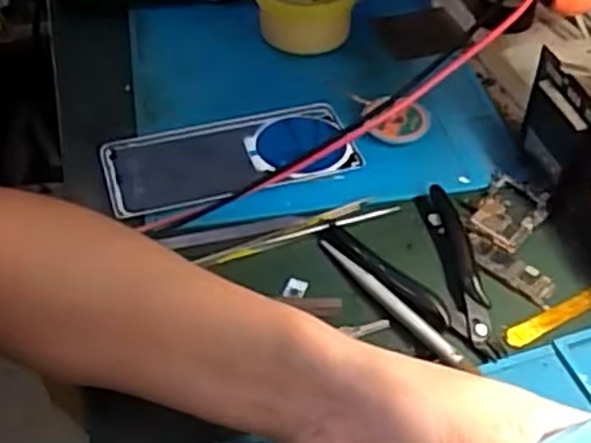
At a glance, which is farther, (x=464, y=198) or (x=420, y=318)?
(x=464, y=198)

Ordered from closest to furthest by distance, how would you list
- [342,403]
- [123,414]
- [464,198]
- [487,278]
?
[342,403] → [123,414] → [487,278] → [464,198]

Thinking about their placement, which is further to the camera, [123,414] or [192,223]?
[192,223]

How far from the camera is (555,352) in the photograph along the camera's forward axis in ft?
1.34

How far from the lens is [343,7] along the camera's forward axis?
22.98 inches

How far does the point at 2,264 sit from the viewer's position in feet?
1.22

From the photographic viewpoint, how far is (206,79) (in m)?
0.59

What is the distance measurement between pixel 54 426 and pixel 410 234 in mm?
941

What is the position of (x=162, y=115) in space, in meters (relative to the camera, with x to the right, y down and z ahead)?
(-0.094, -0.075, 0.561)

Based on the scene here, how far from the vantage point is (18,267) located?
0.37 meters

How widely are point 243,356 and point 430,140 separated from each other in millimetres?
258

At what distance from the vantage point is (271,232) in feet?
1.55

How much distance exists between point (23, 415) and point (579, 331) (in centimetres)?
104.2

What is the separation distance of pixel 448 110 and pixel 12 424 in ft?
3.16

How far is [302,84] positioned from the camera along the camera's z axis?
0.58m

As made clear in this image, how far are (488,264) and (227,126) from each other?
0.20 metres

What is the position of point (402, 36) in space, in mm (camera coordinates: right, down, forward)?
(90, -155, 661)

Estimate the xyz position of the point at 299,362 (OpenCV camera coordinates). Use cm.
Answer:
(0.2, 5.6, 31.6)

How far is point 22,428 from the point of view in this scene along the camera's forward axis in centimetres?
124.1

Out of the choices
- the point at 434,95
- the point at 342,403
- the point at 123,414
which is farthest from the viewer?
the point at 434,95

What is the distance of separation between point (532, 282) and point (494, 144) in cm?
12.9

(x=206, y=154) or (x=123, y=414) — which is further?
(x=206, y=154)

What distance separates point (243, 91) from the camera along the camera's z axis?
1.906 feet
